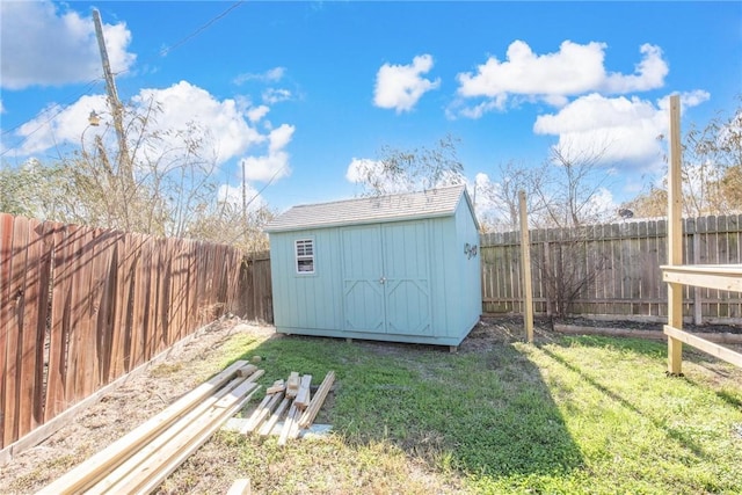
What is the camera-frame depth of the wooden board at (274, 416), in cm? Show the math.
Edge pixels: (287, 398), (261, 435)
Real span parallel to the image plane: about 42.0 cm
Apparent span = sqrt((287 - 261)^2 + (435 - 398)^2) = 45 px
Focal length: about 330 px
Distance = focal length * real span / apparent span = 330 * 42.0 / 45 = 308.0 cm
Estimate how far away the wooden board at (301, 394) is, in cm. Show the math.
Edge pixels: (310, 375), (299, 410)
Real span parallel to the image plane: about 37.6 cm
Apparent span = sqrt((310 - 299)^2 + (410 - 375)^2) = 37 px
Distance = focal length * real span / apparent span = 330 * 37.6 / 37 = 335.4 cm
